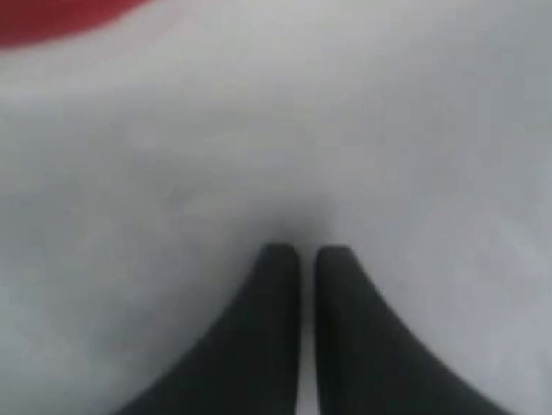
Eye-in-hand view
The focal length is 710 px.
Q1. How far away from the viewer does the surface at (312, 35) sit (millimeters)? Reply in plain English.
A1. 122 millimeters, roughly.

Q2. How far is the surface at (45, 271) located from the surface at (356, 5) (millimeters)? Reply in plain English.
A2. Around 68 millimeters.

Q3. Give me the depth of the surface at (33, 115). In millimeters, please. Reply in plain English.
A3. It's about 112 millimeters away.

